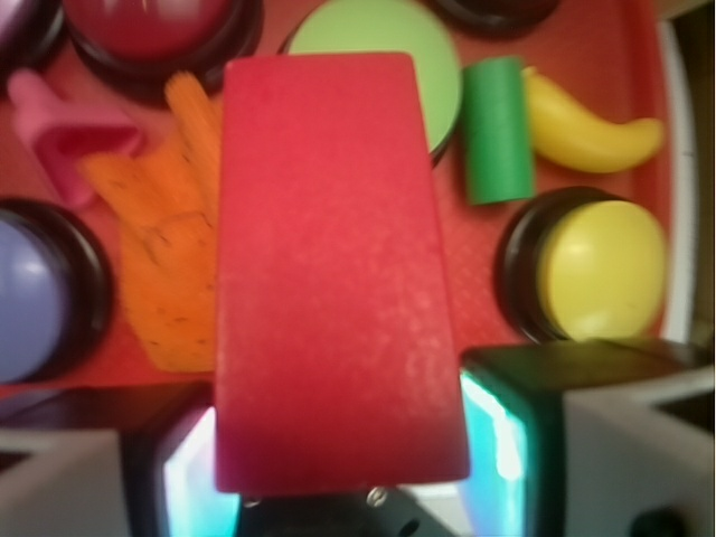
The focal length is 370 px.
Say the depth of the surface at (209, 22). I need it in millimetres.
Close to 137 mm.
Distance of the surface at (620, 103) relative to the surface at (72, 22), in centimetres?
About 26.8 cm apart.
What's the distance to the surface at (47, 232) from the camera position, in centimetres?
Estimated at 14.4 cm.
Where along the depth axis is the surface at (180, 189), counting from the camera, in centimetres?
About 14.9 cm from the camera.
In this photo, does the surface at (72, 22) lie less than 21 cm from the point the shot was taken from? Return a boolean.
true
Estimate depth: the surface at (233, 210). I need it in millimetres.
The surface at (233, 210) sits about 82 mm away.
